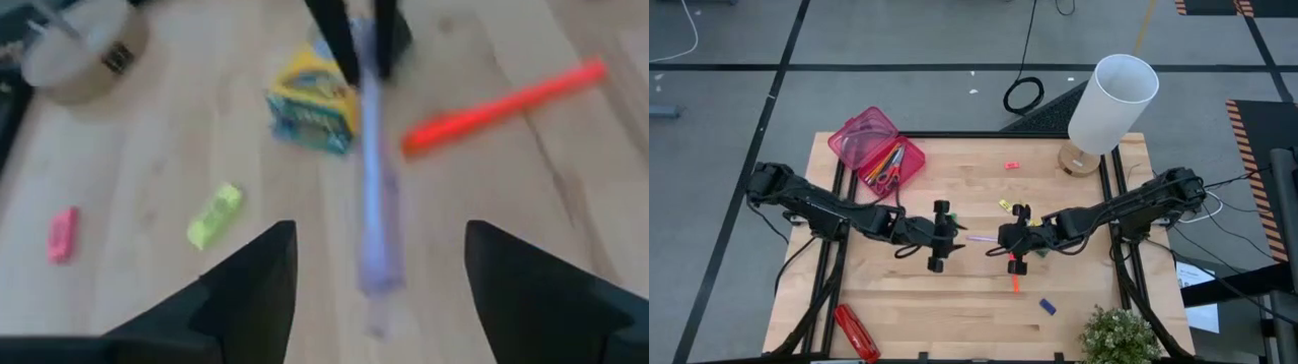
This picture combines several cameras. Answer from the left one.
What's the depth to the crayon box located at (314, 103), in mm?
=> ~319 mm.
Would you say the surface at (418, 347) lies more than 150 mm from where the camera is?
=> Yes.
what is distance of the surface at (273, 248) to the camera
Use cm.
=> ~9 cm.
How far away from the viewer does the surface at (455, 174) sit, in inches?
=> ~11 in.
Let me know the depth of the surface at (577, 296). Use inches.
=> ~3 in.
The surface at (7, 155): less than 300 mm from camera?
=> No.
